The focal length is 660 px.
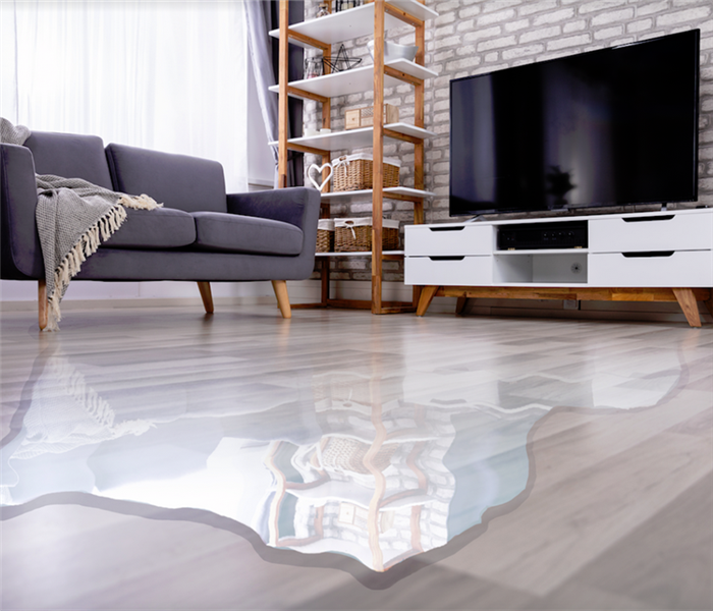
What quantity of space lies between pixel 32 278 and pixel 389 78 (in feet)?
8.19

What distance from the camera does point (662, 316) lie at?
10.6 ft

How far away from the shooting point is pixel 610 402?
106cm

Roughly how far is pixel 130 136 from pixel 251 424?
11.4 feet

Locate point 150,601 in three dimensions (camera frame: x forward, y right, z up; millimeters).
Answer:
(403, -126, -181)

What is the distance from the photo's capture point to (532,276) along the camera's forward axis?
3.57 m

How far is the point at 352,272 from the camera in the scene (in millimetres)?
4406

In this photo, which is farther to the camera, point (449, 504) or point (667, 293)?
point (667, 293)

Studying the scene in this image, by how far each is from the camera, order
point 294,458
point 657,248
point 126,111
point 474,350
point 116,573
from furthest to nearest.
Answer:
1. point 126,111
2. point 657,248
3. point 474,350
4. point 294,458
5. point 116,573

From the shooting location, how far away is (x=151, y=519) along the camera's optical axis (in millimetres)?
541

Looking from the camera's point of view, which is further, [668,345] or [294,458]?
[668,345]

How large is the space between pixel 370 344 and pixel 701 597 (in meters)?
1.58

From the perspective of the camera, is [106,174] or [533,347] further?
[106,174]

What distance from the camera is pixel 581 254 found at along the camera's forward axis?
3.39 m

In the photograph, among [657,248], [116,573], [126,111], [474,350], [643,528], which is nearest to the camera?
[116,573]

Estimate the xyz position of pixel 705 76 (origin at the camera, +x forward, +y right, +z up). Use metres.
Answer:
(3.10, 1.65, 1.08)

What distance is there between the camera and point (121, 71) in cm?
387

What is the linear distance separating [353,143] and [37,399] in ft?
11.0

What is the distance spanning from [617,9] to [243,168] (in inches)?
96.7

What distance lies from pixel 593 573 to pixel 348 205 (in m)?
4.04

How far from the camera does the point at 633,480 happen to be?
2.15ft

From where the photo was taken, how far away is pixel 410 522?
542mm

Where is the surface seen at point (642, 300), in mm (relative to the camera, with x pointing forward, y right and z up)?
(2982, 1296, 21)
